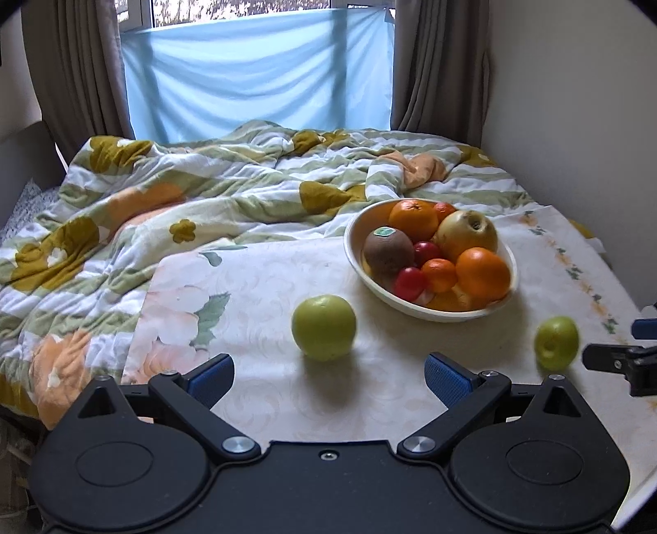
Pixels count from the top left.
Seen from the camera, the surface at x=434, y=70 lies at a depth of 106.6 cm.
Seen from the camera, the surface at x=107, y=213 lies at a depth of 67.2 cm.
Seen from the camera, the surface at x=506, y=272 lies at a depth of 25.2 cm.
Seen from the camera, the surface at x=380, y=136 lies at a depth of 113.4 cm.
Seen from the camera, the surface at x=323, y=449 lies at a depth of 6.2 cm.
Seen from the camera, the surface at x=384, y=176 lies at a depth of 76.8 cm.
